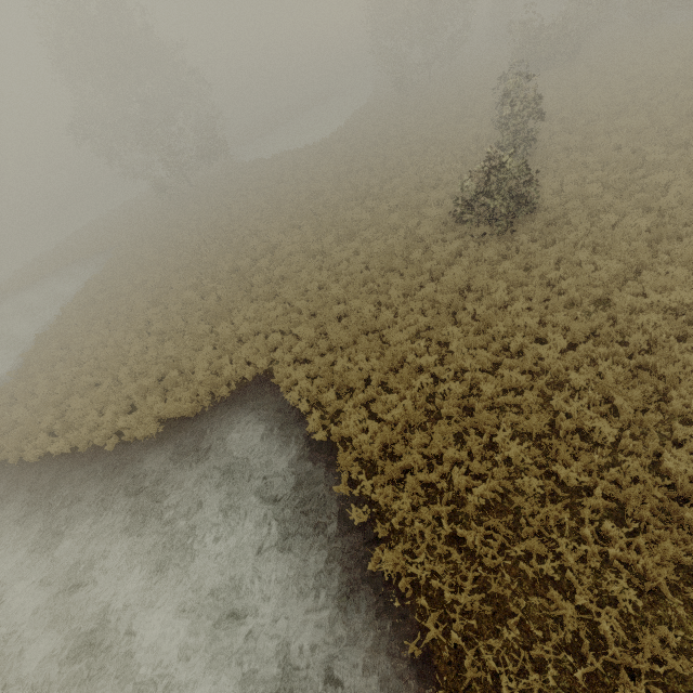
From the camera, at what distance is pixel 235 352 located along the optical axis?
46.3ft

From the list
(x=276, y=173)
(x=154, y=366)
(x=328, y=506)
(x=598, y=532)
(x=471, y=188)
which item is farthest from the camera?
(x=276, y=173)

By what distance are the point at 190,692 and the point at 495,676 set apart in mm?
5916

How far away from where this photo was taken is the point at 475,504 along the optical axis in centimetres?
738

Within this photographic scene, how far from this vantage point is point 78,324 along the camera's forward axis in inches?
849

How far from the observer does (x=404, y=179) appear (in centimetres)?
2183

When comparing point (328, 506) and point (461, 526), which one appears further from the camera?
point (328, 506)

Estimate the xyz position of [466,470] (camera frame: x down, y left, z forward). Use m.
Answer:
(2.86, -2.76, 8.00)

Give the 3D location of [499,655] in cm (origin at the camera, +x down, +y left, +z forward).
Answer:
(492, -244, 552)

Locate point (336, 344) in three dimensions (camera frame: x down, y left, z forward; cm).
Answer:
(-6, 37, 1237)

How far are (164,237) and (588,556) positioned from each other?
3434 cm

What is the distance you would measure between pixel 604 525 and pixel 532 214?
487 inches

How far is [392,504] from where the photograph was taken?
26.0 feet

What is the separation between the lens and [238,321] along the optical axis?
50.7ft

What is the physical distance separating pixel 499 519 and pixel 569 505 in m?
1.52

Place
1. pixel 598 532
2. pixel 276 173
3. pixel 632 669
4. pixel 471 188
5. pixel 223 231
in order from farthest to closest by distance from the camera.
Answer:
pixel 276 173, pixel 223 231, pixel 471 188, pixel 598 532, pixel 632 669

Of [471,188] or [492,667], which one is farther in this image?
[471,188]

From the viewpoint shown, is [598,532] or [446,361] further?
[446,361]

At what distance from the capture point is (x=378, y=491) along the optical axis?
26.6 feet

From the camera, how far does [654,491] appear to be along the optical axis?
613 cm
